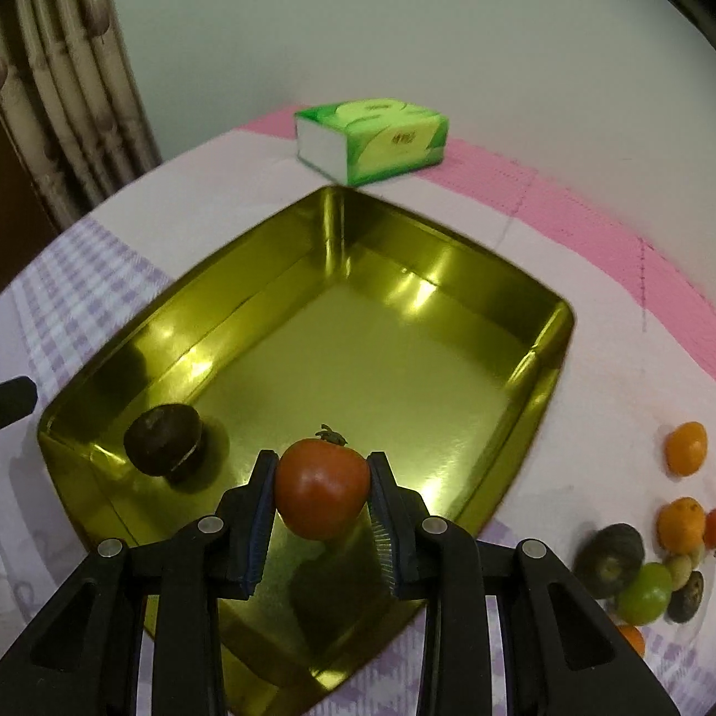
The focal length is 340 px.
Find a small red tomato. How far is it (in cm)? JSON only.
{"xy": [323, 481], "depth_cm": 9.9}
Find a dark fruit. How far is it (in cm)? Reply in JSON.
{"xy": [164, 441], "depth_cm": 14.0}
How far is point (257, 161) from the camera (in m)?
0.33
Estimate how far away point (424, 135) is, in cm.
26.9
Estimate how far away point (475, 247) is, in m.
0.17
